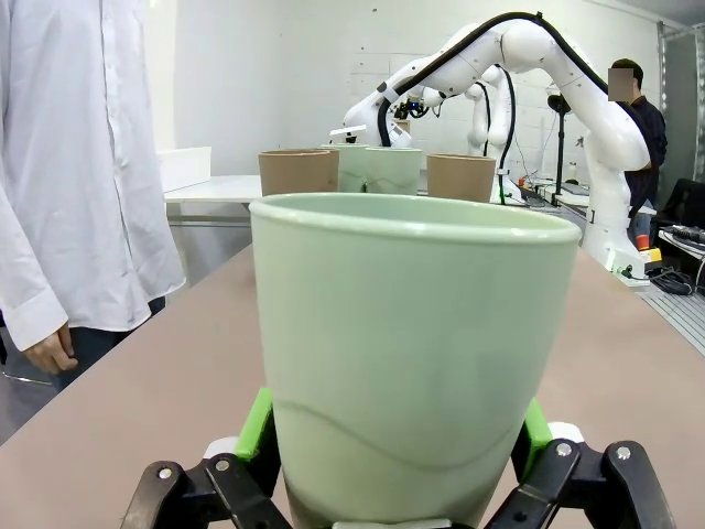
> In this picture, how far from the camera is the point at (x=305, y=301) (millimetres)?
69 millimetres.
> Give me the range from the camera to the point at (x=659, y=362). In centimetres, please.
30.1 centimetres.
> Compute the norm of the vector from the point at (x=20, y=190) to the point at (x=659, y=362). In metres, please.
0.832 metres.
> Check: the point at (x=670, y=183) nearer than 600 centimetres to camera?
Yes.
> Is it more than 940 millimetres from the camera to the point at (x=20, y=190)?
No.
